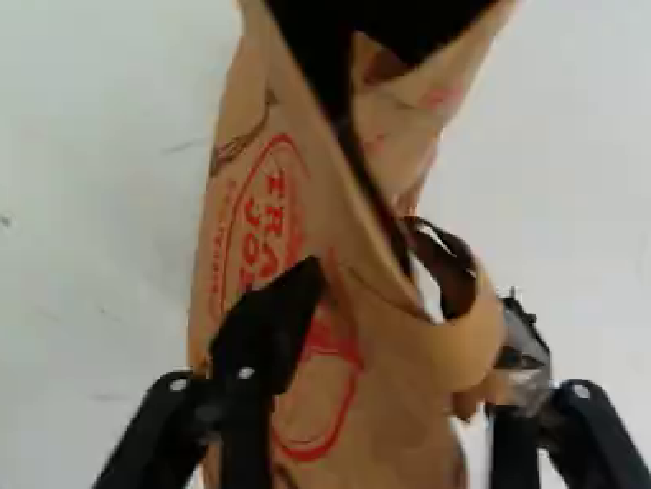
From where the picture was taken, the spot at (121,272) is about 43.3 centimeters away.
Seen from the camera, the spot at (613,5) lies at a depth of 32.8 centimeters.
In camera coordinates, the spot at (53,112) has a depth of 37.5 centimeters.
